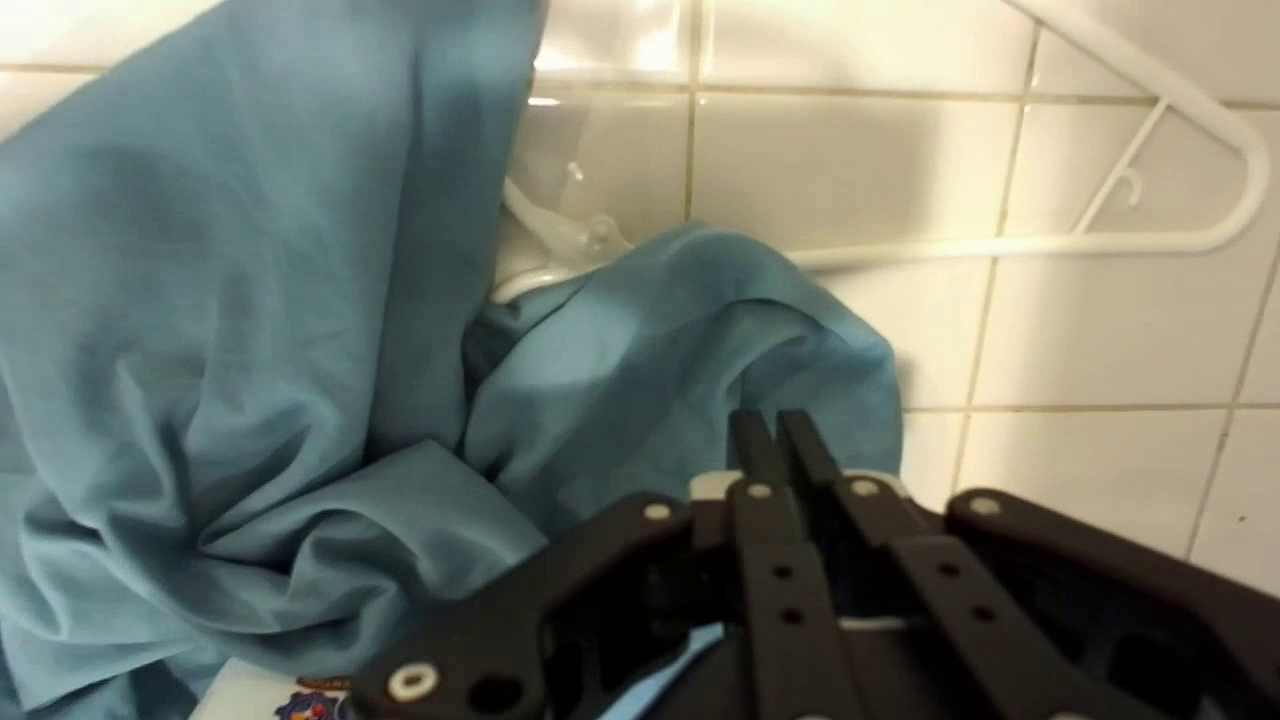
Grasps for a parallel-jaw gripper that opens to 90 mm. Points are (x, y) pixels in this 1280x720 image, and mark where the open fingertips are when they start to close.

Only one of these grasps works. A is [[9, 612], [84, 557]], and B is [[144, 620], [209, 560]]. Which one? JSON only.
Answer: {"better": "B", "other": "misses"}

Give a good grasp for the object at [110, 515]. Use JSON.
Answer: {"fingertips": [[92, 596], [210, 525]]}

